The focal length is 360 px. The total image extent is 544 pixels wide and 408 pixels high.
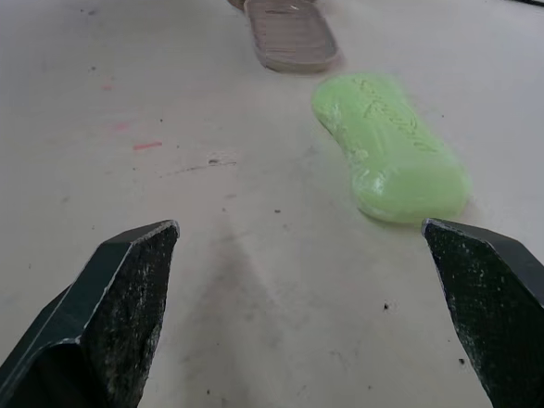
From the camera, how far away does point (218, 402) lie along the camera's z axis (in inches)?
3.70

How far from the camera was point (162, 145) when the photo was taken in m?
0.162

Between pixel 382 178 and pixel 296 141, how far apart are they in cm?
5.6

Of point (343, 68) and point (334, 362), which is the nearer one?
point (334, 362)

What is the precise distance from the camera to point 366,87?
0.172m

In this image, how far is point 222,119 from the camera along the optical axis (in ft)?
0.598

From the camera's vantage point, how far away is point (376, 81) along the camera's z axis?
177 millimetres

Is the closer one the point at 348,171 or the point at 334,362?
the point at 334,362

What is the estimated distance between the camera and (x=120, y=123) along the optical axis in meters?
0.169

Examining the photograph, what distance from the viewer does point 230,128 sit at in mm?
178

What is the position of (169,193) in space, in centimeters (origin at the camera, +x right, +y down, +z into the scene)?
(-4.1, -0.4, 14.3)

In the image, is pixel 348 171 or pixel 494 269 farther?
pixel 348 171

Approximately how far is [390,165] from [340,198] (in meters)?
0.026

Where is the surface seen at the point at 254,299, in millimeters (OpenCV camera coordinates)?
(-6, 31, 116)

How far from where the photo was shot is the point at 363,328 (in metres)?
0.114

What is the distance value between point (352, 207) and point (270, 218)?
0.121 ft

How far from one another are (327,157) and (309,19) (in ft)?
0.539

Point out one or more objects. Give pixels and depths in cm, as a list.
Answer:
- soap [392, 146]: 14.5 cm
